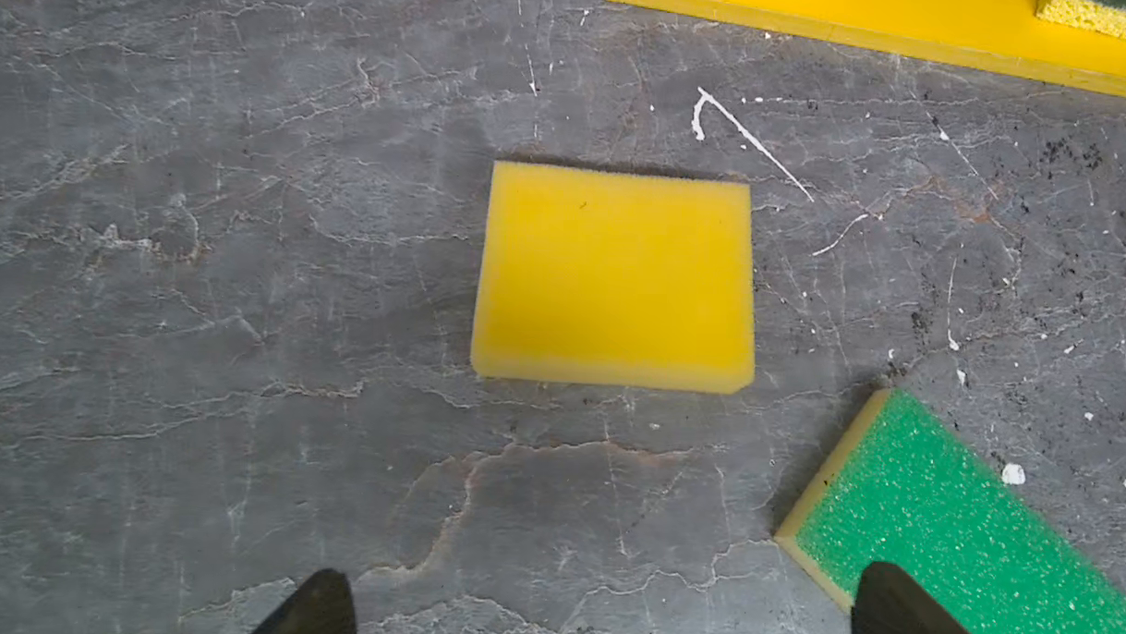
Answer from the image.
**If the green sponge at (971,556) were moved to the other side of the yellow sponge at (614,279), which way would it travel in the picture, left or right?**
Left.

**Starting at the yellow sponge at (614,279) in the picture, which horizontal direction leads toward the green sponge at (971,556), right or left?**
Right.

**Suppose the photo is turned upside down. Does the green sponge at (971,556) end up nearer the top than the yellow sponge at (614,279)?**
Yes.

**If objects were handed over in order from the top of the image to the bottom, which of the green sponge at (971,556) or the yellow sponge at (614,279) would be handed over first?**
The yellow sponge.

